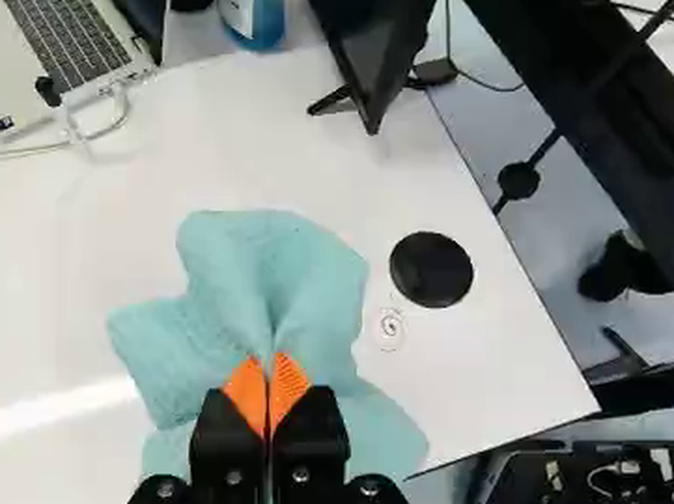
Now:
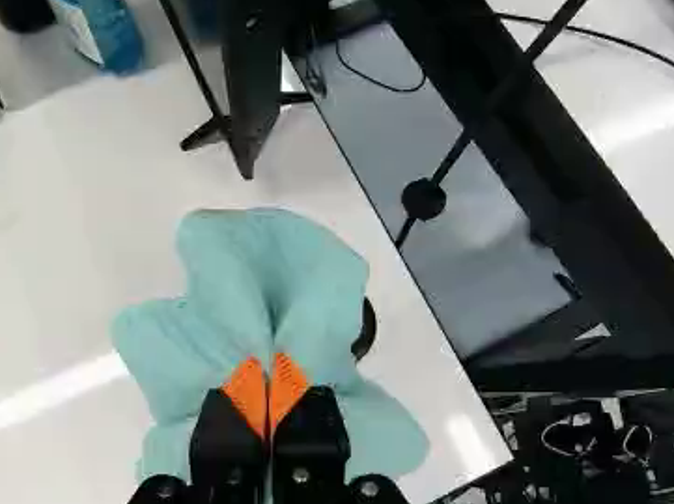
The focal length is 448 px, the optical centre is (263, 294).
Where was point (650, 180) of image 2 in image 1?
out of view
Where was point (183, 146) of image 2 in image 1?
[311, 111]
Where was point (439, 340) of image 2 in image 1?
[532, 296]
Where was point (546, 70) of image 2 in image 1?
[655, 47]
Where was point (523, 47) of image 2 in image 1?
[637, 28]
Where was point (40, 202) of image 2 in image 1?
[181, 140]
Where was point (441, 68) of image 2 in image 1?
[543, 65]
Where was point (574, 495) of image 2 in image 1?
out of view
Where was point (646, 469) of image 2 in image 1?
out of view
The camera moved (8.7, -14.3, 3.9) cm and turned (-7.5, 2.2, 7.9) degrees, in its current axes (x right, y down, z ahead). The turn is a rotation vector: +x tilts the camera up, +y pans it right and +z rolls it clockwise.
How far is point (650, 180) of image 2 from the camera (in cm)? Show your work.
Match in image 1: out of view, so can't triangulate
Depth ≈ 29.7 cm
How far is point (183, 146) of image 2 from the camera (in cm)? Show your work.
Match in image 1: (311, 111)
Lens distortion: small
Without the rotation = (311, 111) rotated by (7.5, -2.2, -7.9) degrees = (265, 35)
Parallax in y = 35 - 146 = -111 px
Pixels from centre = 35 - 294 = -259 px
Depth = (focal length · move down - pixels from centre · move ahead) / parallax = (448 · (-14.3) - (-259) · 3.9) / (-111) = (-6406.4 - (-1010.1)) / (-111) = -5396.3 / (-111) = 48.6 cm
